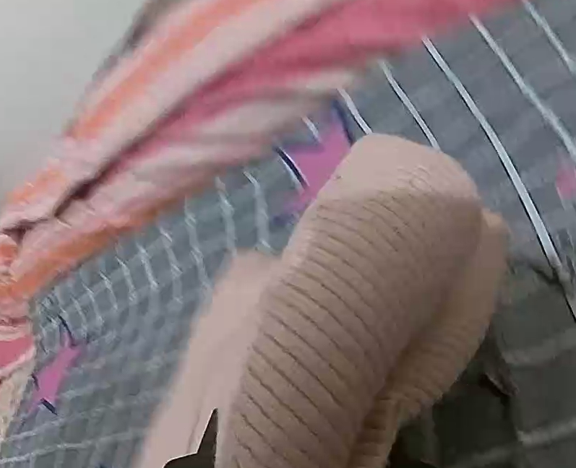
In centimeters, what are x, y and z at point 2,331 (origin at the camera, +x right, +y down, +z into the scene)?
(-62.4, 18.5, 81.3)

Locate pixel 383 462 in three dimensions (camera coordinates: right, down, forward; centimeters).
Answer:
(1.9, 4.4, 7.8)

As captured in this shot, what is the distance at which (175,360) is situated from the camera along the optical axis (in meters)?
0.367

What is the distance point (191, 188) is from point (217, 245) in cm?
9.2

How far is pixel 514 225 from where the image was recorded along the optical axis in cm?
22.5

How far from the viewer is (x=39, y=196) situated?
0.617 metres

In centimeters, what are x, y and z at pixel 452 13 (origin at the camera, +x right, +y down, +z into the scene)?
(12.8, -18.4, 31.4)

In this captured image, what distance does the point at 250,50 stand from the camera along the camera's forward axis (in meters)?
0.394

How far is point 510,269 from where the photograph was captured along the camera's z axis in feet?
0.669

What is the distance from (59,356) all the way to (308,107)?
1.618 ft

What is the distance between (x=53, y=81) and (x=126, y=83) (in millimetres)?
439

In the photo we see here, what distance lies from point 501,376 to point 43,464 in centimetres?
46.3

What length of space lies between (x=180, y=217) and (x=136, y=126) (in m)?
0.116

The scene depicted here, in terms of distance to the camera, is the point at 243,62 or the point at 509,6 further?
the point at 243,62

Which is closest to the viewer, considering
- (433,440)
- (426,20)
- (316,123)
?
(433,440)

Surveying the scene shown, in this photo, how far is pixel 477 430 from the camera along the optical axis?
0.501ft

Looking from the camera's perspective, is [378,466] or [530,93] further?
[530,93]

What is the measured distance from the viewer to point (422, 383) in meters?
0.091

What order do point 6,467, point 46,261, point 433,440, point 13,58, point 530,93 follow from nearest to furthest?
1. point 433,440
2. point 530,93
3. point 6,467
4. point 46,261
5. point 13,58

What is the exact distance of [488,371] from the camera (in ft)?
0.556

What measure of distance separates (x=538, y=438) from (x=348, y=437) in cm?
10.7

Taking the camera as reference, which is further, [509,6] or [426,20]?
[426,20]

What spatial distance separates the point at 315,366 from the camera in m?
0.075
